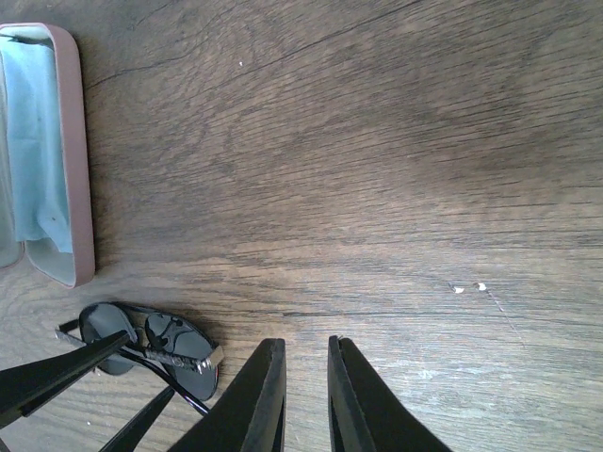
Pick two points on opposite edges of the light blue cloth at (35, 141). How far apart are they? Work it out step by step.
Real span ≈ 12.9 cm
Edge pixels: (27, 43), (43, 237)
Span in the image = sqrt((43 - 27)^2 + (237 - 43)^2) = 195 px
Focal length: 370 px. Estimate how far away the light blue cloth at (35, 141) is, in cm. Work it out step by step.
Distance from the camera = focal length * real span / span in the image = 370 * 12.9 / 195 = 24.5 cm
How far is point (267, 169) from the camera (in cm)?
16.6
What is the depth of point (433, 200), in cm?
13.3
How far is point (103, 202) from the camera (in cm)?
23.6
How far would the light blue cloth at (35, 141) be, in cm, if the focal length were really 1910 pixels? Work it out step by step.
Distance from the camera = focal length * real span / span in the image = 1910 * 12.9 / 195 = 126.4 cm
